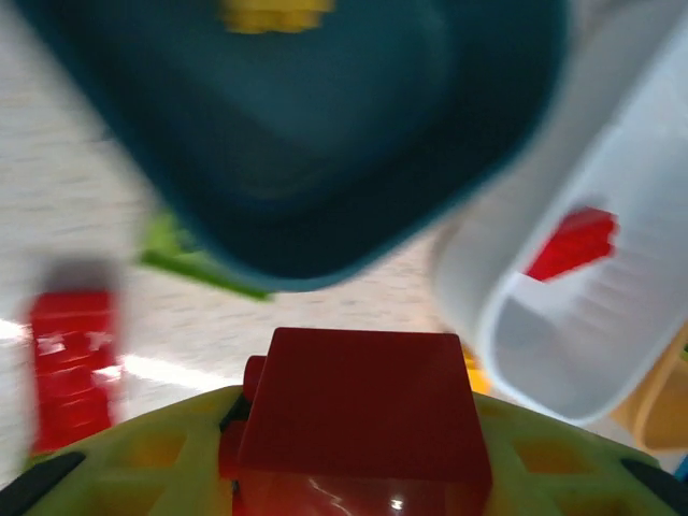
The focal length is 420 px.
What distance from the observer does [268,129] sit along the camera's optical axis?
0.19m

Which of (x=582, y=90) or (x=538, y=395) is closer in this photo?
(x=582, y=90)

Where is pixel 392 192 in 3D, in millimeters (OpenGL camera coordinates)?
(22, 29, -190)

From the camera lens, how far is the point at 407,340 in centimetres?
8.5

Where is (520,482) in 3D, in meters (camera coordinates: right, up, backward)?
(0.024, -0.031, -0.057)

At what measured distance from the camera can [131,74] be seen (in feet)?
0.52

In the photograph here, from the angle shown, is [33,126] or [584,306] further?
[584,306]

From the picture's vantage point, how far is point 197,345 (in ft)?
0.69

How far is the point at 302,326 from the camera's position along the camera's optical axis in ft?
0.76

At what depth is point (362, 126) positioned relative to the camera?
0.20 metres

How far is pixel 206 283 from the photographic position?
190 millimetres

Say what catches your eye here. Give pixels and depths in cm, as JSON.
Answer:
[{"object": "small red studded plastic brick", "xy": [359, 414], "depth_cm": 7.0}]

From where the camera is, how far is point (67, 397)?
169 millimetres

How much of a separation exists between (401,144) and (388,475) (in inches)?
6.97

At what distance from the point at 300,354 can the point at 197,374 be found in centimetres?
15.5

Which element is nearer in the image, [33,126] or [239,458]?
[239,458]

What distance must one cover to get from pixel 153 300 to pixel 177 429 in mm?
137

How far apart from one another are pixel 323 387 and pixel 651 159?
1.098 ft
